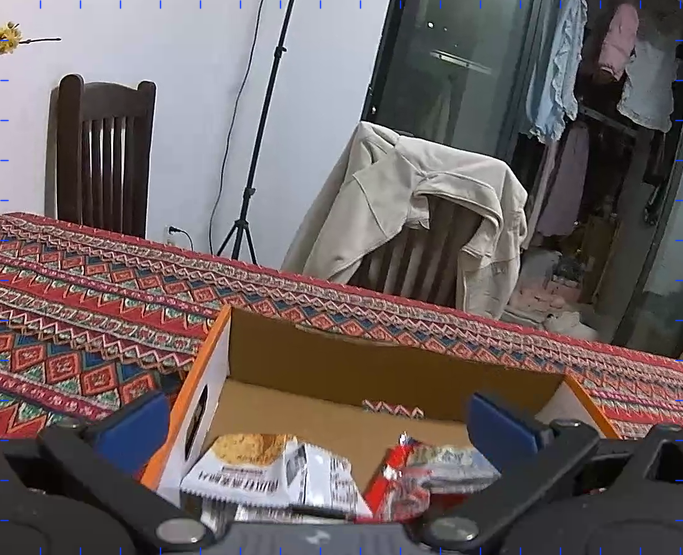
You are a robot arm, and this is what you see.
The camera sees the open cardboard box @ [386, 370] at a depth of 39.9 cm.
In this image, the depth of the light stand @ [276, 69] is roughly 164.4 cm.
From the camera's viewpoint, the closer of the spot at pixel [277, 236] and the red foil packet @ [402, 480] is the red foil packet @ [402, 480].
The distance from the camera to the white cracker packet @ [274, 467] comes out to 26.4 cm.
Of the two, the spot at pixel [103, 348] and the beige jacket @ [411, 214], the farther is the beige jacket @ [411, 214].
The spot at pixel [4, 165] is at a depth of 57.8 cm.
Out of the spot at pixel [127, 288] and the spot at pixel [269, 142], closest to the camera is the spot at pixel [127, 288].
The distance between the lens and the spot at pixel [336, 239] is 116.4 cm.
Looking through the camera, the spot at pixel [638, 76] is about 239.4 cm away.
